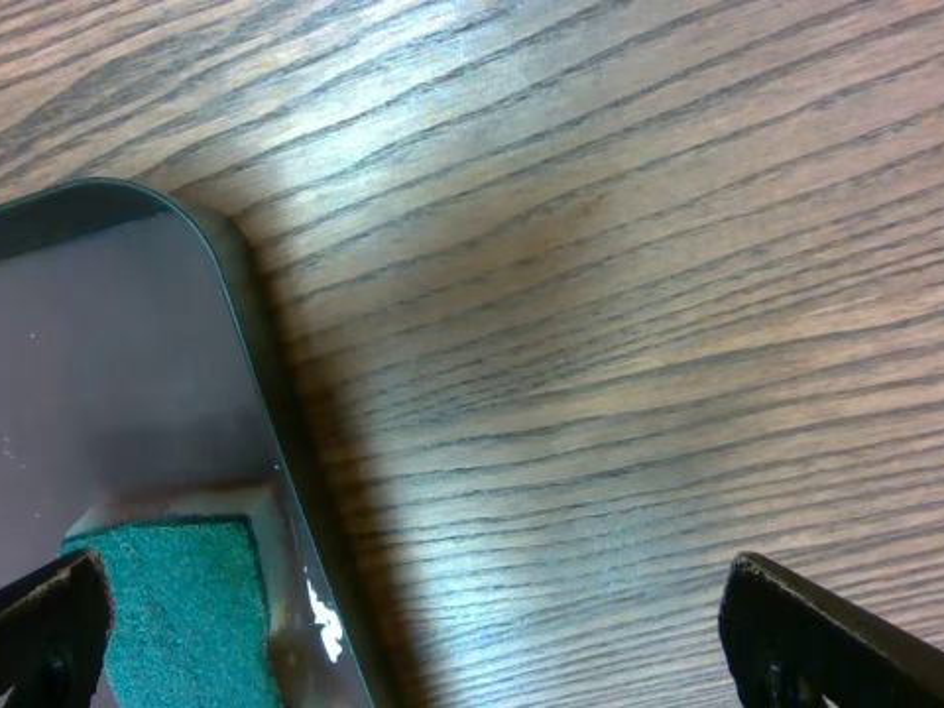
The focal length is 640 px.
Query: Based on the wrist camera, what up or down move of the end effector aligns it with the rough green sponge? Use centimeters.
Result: down by 7.7 cm
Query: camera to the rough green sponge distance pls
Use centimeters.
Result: 17.3 cm
